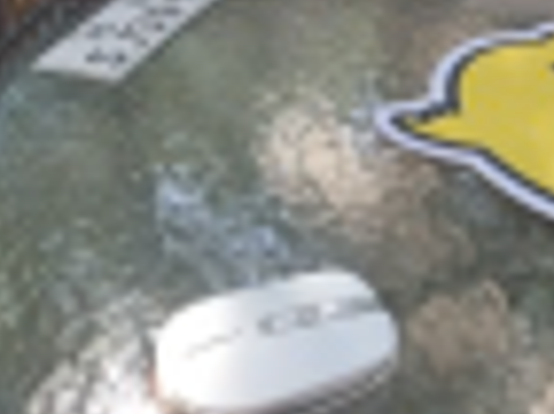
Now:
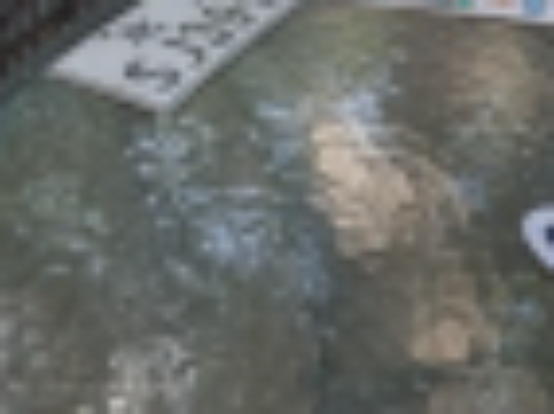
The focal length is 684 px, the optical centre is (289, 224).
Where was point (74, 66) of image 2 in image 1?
[45, 63]
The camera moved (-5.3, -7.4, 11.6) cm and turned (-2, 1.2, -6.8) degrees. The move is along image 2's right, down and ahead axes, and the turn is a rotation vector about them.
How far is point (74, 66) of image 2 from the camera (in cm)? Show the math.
Same point in image 1: (45, 63)
Lens distortion: too large to triangulate
Estimated depth ~ 37.2 cm
